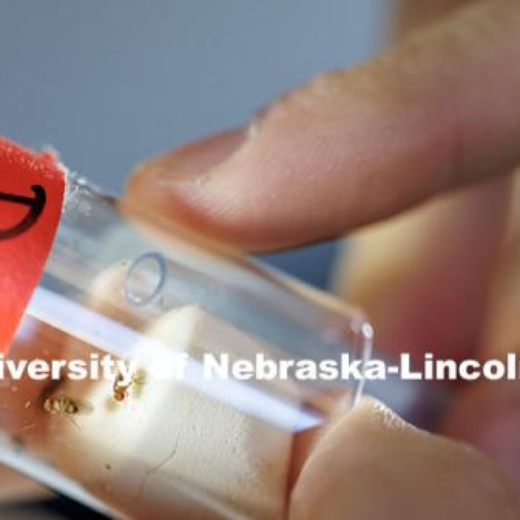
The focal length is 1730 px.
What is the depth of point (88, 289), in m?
0.18
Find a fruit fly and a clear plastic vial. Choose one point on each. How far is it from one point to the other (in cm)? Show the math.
Fruit fly: at (67, 406), depth ≈ 17.0 cm
Clear plastic vial: at (168, 415), depth ≈ 17.1 cm
Gap across the image ≈ 1.0 cm
Depth gap = 17.1 - 17.0 = 0.1 cm
Distance = √(gap across the image² + depth gap²) = √(1.0² + 0.1²) = 1.0 cm
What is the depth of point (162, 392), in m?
0.17
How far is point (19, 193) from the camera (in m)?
0.16
